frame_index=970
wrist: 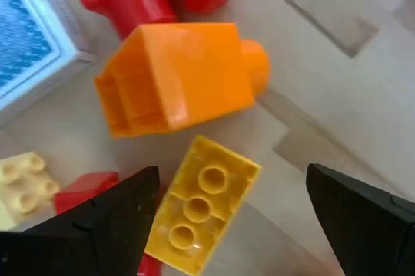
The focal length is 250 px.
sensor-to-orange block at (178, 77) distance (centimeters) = 7.5
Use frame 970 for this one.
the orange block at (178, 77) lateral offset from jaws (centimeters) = 2.1 to the left
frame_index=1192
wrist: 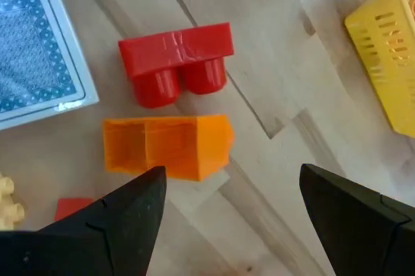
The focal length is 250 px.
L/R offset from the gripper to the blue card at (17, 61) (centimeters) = 10.8 to the left
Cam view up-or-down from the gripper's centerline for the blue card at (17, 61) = up
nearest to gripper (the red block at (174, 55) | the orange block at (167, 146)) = orange block
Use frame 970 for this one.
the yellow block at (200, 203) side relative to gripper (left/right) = left
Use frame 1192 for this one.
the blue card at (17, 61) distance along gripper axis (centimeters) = 3.1
